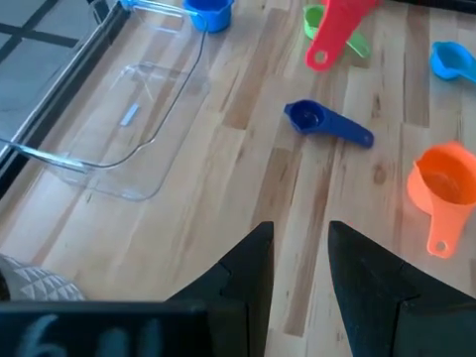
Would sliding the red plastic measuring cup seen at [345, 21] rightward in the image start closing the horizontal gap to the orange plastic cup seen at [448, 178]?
yes

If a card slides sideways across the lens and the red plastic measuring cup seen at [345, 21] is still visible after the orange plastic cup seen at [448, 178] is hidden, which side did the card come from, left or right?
right

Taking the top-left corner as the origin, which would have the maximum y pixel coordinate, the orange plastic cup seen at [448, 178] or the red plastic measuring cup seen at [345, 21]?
the orange plastic cup

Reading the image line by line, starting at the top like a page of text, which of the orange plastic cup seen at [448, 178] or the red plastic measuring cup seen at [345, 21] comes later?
the orange plastic cup

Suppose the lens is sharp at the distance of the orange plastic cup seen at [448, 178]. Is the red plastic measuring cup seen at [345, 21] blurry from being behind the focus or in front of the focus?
in front of the focus

